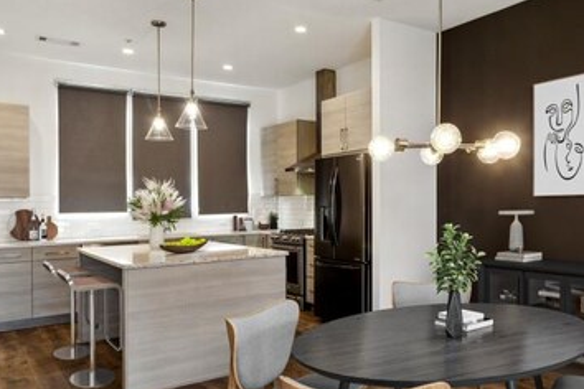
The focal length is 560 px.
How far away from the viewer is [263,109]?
324 inches

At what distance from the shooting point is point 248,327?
7.94 feet

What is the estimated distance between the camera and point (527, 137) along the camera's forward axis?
178 inches

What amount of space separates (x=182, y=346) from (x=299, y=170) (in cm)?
327

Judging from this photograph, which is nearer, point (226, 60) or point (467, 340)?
point (467, 340)

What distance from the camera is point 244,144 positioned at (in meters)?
8.09

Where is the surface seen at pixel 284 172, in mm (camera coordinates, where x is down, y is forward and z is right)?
(-294, 7474, -68)

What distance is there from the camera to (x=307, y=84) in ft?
25.1

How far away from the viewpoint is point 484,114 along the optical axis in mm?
4949

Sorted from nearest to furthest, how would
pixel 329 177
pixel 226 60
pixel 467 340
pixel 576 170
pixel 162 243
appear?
pixel 467 340, pixel 576 170, pixel 162 243, pixel 329 177, pixel 226 60

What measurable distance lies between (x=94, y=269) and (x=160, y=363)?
44.4 inches

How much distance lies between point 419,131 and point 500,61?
98cm

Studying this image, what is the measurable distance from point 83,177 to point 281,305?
5110mm

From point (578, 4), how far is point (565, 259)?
2018 mm

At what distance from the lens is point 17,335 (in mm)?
5971

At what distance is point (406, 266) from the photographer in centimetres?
517

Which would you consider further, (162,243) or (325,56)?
(325,56)

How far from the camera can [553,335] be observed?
7.24ft

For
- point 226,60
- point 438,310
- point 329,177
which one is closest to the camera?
point 438,310

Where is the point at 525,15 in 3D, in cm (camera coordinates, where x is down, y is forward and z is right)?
(-154, 453, 200)

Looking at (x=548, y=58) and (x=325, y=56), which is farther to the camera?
(x=325, y=56)

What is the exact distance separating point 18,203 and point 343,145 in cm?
368

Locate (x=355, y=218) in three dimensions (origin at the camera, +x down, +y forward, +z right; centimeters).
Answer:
(23, 527, 62)
